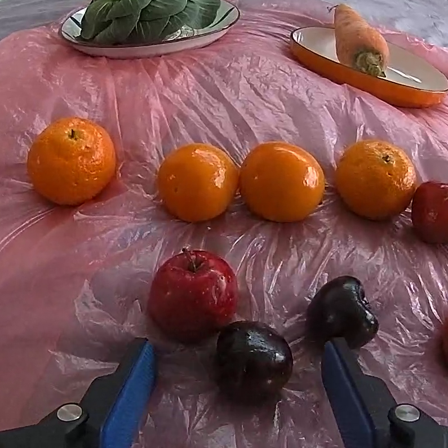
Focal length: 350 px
<question>open gripper how much for the red apple near 193,295? In cm, please. Roughly is fine. Answer in a sentence.</question>
<answer>The breadth of the red apple near 193,295 is about 3 cm.</answer>
